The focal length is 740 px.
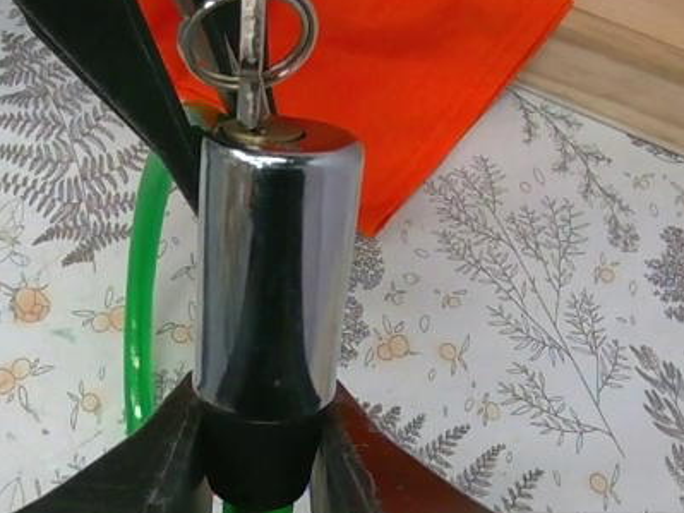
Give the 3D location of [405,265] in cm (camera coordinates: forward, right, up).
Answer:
(37.9, 3.1, -0.5)

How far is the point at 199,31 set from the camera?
13.5 centimetres

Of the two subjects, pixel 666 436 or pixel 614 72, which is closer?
pixel 666 436

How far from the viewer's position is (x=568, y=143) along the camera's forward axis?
0.43 metres

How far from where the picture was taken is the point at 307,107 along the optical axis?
1.343ft

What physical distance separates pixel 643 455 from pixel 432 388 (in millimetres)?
101

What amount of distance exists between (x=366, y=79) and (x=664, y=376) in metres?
0.22

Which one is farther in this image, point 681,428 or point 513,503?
point 681,428

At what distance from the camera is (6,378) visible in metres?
0.32

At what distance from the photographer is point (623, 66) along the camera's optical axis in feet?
1.33

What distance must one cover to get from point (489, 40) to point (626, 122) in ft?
0.30

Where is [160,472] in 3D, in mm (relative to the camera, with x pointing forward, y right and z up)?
(91, -23, -27)

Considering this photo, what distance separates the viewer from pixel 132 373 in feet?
1.07

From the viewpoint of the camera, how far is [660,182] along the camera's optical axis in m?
0.43

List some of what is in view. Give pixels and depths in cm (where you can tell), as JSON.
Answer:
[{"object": "chrome lock cylinder", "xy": [273, 259], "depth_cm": 9.5}, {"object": "key", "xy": [249, 19]}]

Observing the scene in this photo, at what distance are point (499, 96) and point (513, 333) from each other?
144 millimetres

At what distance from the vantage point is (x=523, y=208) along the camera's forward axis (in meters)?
0.41

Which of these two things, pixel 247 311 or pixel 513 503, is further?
pixel 513 503
